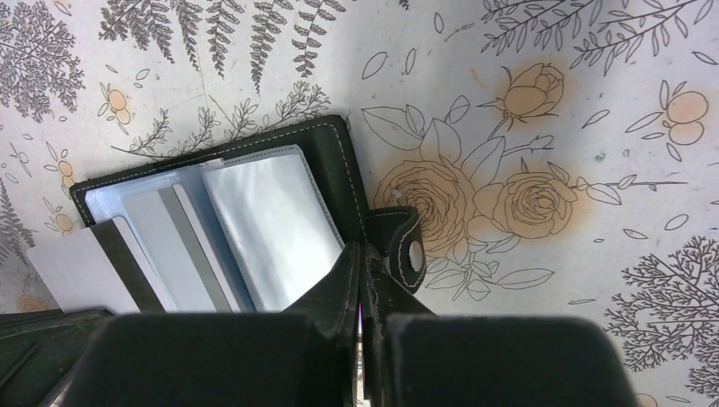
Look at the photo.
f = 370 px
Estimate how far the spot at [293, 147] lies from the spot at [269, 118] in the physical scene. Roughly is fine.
2 centimeters
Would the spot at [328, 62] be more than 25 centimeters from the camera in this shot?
no
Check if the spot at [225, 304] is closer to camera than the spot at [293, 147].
no
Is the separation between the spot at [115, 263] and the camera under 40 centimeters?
yes
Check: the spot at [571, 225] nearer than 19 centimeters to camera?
yes
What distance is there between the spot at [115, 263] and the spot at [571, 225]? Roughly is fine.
21 centimeters
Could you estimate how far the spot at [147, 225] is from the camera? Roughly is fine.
18 centimeters
